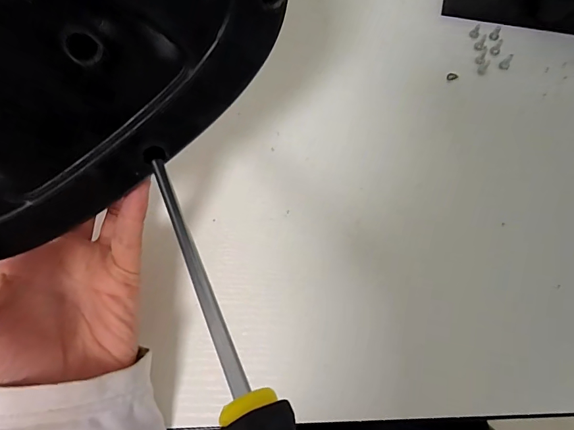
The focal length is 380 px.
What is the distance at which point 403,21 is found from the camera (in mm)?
303

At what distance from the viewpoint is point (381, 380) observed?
228 mm

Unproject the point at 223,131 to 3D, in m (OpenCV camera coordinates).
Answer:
(-0.046, -0.061, 0.278)

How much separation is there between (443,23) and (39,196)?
0.997 feet

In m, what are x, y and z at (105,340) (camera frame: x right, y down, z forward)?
(-0.092, 0.064, 0.198)

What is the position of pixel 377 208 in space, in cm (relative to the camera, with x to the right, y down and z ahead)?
(6.3, -0.4, 26.1)

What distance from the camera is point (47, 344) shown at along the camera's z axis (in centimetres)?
19.0

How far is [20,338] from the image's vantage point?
0.589ft

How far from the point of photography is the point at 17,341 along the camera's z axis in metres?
0.177

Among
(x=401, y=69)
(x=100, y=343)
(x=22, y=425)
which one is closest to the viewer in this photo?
(x=22, y=425)

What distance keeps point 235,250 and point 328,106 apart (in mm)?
128

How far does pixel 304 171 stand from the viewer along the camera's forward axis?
0.888 ft

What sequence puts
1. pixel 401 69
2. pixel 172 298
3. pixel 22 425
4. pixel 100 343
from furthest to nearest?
pixel 401 69 → pixel 172 298 → pixel 100 343 → pixel 22 425

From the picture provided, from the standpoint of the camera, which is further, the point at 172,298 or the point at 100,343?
the point at 172,298

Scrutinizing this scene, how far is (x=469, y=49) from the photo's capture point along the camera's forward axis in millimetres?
289

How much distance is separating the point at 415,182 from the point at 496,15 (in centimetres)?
15.4

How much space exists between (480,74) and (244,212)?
209 mm

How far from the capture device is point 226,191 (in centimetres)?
27.0

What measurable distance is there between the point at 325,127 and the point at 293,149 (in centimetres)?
3.0

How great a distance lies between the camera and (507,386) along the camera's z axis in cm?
27.3

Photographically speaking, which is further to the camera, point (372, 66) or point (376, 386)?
point (372, 66)

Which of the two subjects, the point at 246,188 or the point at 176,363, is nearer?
the point at 176,363

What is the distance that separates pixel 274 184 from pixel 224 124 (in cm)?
5.9
